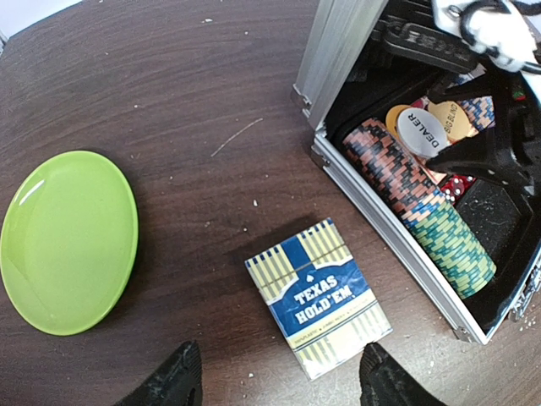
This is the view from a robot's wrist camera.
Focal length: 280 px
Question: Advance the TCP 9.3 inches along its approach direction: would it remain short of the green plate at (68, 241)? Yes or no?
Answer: No

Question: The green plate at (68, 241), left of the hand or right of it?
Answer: Left

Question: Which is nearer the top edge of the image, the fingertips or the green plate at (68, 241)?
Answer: The green plate at (68, 241)

